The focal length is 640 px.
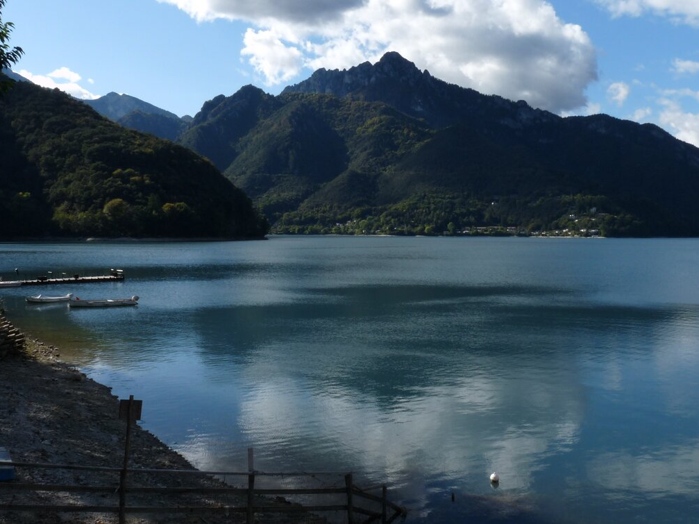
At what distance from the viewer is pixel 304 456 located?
1791cm

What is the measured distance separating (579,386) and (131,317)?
1226 inches

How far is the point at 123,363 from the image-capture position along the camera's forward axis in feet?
98.4

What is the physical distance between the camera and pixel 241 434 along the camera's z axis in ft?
65.0

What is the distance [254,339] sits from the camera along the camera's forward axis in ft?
126

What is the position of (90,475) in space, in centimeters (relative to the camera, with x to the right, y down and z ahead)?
(-560, 463, 1384)

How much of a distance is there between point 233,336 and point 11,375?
1725cm

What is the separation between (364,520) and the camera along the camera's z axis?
13518mm

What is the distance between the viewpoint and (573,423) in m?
22.1

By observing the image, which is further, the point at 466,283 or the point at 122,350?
the point at 466,283

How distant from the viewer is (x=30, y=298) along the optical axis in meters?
50.9

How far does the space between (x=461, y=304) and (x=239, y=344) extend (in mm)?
24539

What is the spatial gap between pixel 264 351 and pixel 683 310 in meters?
36.5

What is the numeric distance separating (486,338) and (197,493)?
27782 mm

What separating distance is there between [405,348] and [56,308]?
95.3ft

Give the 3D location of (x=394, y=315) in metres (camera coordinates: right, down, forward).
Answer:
(3.41, 4.05, 48.59)

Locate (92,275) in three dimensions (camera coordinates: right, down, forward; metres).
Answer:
(-29.54, 1.52, 73.59)

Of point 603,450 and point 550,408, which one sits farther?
point 550,408

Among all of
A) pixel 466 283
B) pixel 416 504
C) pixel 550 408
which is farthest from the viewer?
pixel 466 283

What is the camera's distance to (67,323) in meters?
42.2

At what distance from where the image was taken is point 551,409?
77.6 feet

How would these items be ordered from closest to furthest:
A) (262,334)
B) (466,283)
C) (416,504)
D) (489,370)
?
(416,504)
(489,370)
(262,334)
(466,283)

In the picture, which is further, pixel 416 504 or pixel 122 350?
pixel 122 350
